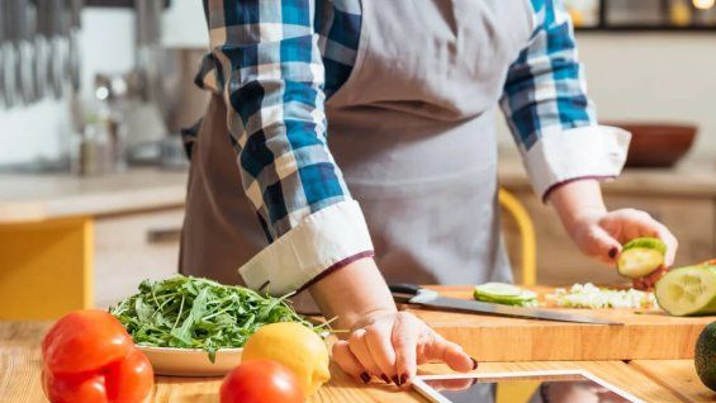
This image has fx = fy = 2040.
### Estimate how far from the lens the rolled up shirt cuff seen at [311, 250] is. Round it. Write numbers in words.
one hundred ninety-eight centimetres

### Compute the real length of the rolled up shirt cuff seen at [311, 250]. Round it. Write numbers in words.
thirteen centimetres

